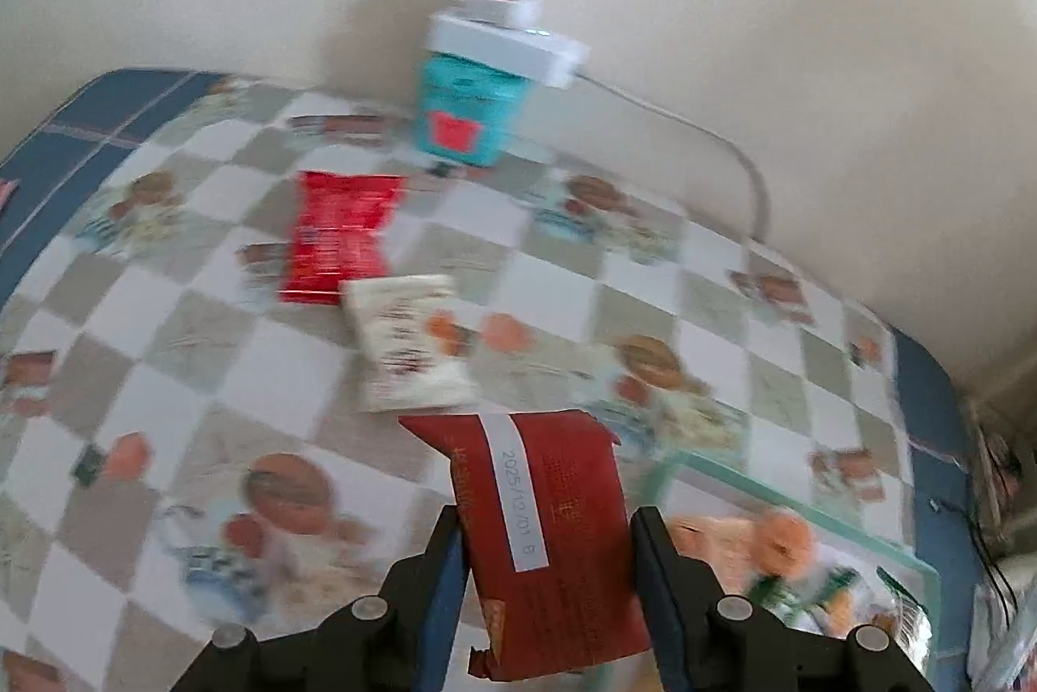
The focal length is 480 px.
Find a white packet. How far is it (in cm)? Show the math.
Location: (409, 346)
Opposite edges: (360, 355), (452, 336)
Apparent span = sqrt((452 - 360)**2 + (355 - 336)**2) = 94 px
Actual span ~ 5.2 cm
Depth = focal length * actual span / apparent span = 480 * 5.2 / 94 = 26.6 cm
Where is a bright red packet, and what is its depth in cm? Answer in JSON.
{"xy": [339, 237], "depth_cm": 24.8}
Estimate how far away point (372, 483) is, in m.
0.232
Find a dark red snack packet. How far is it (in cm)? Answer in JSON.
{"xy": [549, 547], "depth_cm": 9.9}
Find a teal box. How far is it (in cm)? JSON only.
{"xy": [467, 105], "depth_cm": 31.3}
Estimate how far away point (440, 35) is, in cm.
28.2
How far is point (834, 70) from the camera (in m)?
0.277
